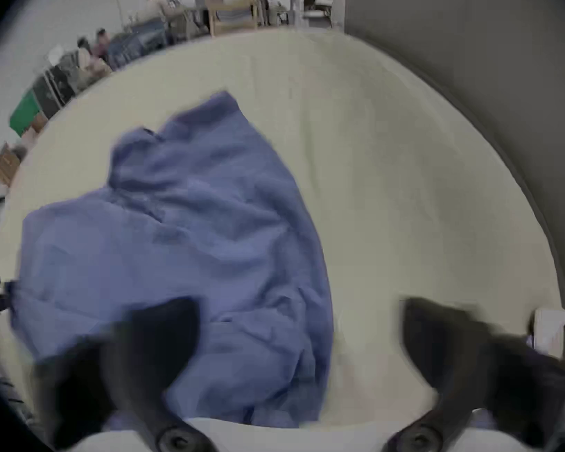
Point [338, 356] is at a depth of 14.1 cm.
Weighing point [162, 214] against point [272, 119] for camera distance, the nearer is point [162, 214].
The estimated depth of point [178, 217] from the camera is 21.0 cm.
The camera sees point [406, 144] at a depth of 23.2 cm.
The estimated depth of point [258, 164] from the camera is 22.0 cm.
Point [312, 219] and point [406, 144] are 19.3 cm apart.
